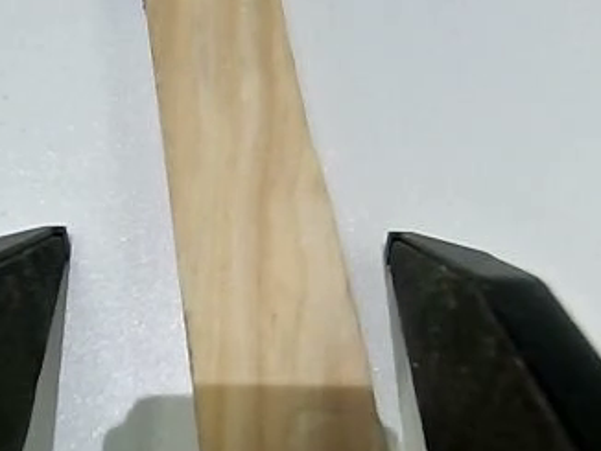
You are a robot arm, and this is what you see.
Operator: The spot at (424, 207) — depth (mm)? Format: JSON
Robot: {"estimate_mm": 105}
Operator: Give me the range from the camera to the spot at (115, 105). I need it in mm. Format: JSON
Robot: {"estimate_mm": 105}
Operator: The spot at (43, 369) — depth (mm)? Format: JSON
Robot: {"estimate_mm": 91}
Operator: What depth would a depth sensor at the camera report for the spot at (72, 240) (mm)? Format: JSON
Robot: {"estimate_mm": 99}
Operator: Checking: how far is the spot at (72, 240) from the spot at (231, 13) (mm)? Format: JSON
Robot: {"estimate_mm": 52}
Operator: Where along the depth axis is the spot at (378, 315), counting from the camera (mm)? Format: JSON
Robot: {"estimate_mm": 102}
Operator: What's the depth to the spot at (471, 6) (mm)? Format: JSON
Robot: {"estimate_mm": 121}
